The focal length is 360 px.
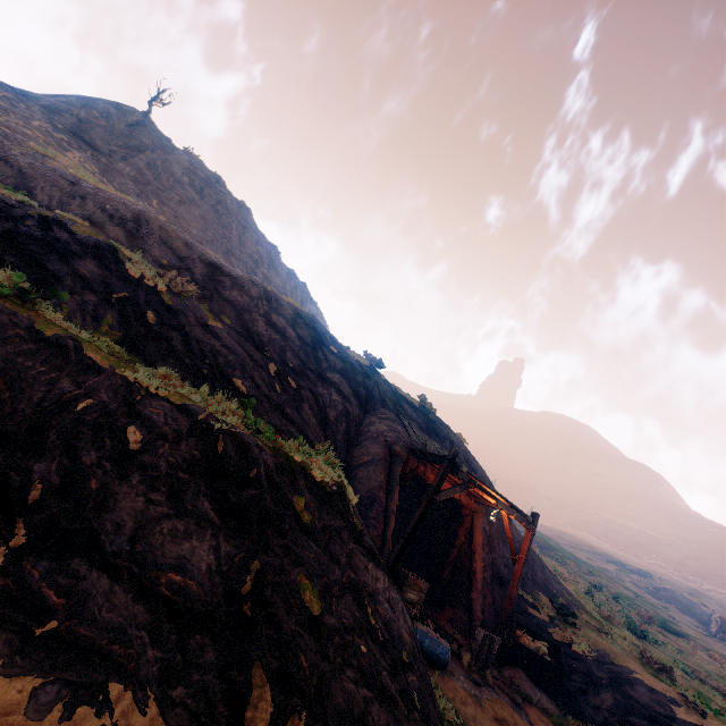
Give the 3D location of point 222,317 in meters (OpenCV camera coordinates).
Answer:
(-4.60, -1.51, 11.92)

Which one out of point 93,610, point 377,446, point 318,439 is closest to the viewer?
point 93,610

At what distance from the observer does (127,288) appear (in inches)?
342

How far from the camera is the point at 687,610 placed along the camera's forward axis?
45.9m

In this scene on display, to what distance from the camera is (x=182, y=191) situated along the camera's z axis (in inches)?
1208

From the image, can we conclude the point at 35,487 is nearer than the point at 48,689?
No

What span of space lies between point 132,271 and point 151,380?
16.3ft

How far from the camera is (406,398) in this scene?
18156 millimetres

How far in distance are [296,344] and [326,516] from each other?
347 inches

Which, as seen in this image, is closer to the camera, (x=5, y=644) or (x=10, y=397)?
(x=5, y=644)

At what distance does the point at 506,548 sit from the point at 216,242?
29.8 meters

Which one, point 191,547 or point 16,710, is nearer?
point 16,710

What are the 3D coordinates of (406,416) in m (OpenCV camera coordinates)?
(1.97, 2.43, 16.38)

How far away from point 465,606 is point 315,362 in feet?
34.0

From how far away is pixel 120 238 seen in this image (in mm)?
11820

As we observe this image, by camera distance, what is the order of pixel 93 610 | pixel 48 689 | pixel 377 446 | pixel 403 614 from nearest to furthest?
pixel 48 689, pixel 93 610, pixel 403 614, pixel 377 446

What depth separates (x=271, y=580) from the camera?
4301 millimetres

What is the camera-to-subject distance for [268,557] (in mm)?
4531

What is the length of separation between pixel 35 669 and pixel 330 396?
9888 millimetres

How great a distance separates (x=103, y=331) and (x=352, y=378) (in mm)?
8535

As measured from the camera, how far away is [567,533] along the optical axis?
7238 cm

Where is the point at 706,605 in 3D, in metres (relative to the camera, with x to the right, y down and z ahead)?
(47.09, 33.23, 49.81)

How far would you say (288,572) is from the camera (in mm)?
4520
